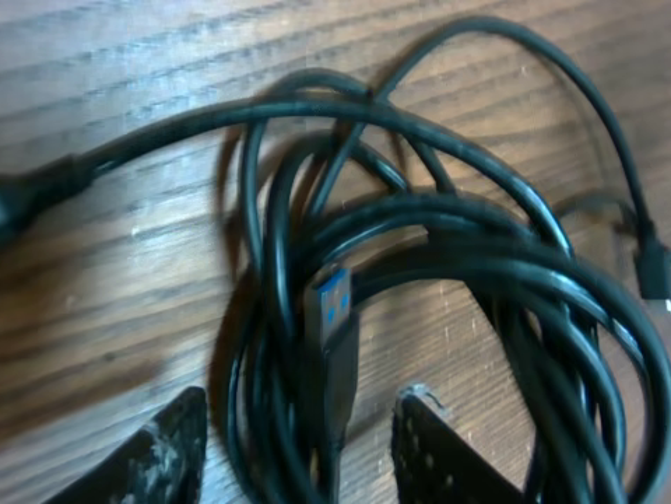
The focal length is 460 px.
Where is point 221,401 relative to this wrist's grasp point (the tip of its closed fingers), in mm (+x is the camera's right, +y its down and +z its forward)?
(-22, 4, 19)

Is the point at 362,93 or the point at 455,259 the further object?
the point at 362,93

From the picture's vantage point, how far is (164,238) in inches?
3.97

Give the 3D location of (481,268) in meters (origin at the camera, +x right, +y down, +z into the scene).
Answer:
(0.032, 0.004, 0.101)

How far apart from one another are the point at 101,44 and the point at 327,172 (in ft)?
0.19

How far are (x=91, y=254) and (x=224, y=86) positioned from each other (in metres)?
0.05

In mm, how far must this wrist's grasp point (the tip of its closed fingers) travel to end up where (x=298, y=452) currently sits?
21

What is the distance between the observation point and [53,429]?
0.308ft

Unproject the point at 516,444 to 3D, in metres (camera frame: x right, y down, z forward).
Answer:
(0.072, 0.077, 0.186)

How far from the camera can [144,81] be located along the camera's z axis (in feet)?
0.31

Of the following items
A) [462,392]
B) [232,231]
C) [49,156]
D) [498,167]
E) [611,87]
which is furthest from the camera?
[611,87]

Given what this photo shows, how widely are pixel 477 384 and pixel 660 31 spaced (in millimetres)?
167

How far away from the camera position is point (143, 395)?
10.3 cm

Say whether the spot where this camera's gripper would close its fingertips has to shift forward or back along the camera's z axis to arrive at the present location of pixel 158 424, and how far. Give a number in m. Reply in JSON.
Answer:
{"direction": "back", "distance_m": 0.022}

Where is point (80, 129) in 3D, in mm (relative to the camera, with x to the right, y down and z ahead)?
(-52, -25, 89)

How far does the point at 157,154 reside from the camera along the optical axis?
0.10 meters

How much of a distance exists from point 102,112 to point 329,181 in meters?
0.06

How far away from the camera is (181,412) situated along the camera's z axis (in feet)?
0.26

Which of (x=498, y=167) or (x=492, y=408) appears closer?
(x=498, y=167)

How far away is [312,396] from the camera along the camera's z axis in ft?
0.32

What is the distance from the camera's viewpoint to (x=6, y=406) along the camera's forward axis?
0.09 metres

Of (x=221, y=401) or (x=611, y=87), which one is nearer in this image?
(x=221, y=401)

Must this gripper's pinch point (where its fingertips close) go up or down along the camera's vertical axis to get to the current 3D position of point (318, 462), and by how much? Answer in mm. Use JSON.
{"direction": "down", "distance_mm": 17}

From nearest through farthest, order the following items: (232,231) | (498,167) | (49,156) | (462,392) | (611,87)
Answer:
(49,156) → (232,231) → (498,167) → (462,392) → (611,87)

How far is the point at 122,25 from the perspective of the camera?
90 millimetres

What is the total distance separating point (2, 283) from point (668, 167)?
26.2 centimetres

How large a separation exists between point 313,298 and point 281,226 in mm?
23
